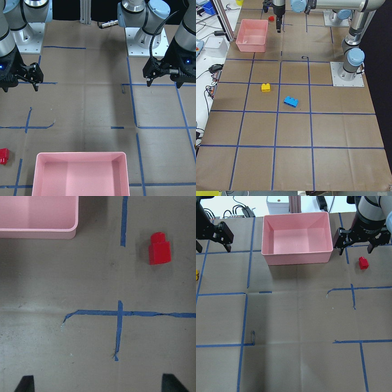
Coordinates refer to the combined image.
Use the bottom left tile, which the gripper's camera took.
Input: For a two-finger grasp, how wide is the red block at [160, 249] (centimeters)? Return JSON.
Output: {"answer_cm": 4.1}
Input: If you measured the red block at [160, 249] with a tape, what would you get along its longest side (centimeters)? Return JSON.
Output: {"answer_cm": 6.0}
Input: Quick one: depth of the red block at [160, 249] (centimeters)? Return JSON.
Output: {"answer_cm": 38.5}
